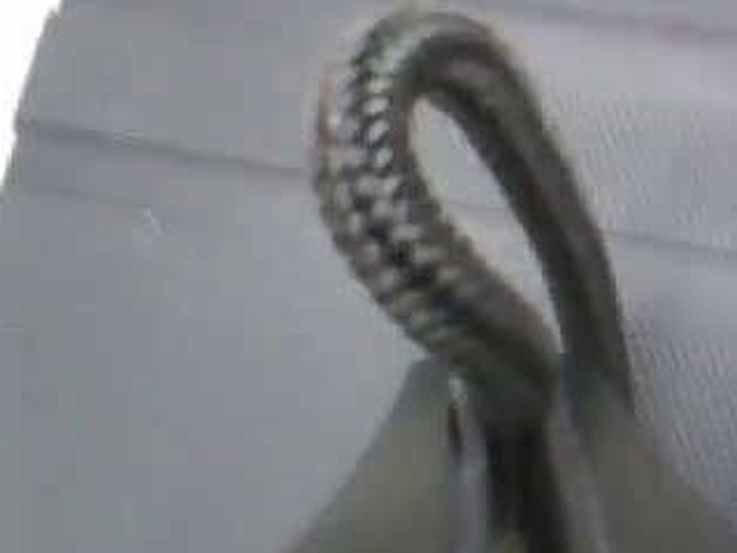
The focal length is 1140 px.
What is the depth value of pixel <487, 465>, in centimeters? approx. 9.3 cm
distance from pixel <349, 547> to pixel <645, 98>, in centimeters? approx. 14.1 cm
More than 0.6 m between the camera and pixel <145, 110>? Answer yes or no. no
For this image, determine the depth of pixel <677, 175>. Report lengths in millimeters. approx. 198 mm
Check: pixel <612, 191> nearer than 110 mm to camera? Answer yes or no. no
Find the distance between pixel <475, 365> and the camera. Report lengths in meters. approx. 0.098 m
